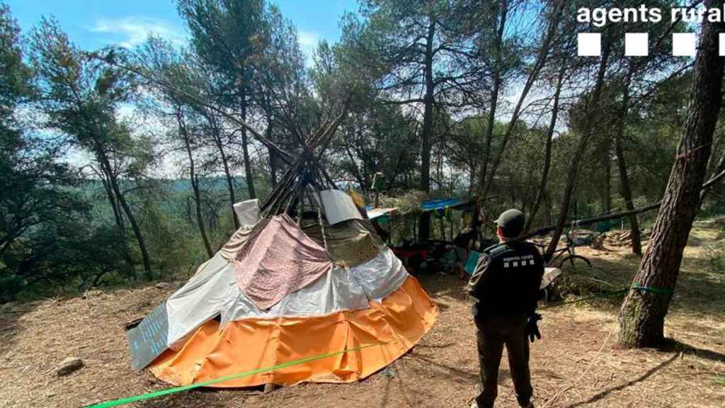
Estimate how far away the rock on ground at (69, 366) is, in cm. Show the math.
Opposite edges: (54, 373), (82, 359)
True size: about 34.6 cm
Size in pixels = sqrt((82 - 54)^2 + (373 - 359)^2) = 31 px
Focal length: about 340 px
Depth = focal length * true size / size in pixels = 340 * 34.6 / 31 = 379.5 cm
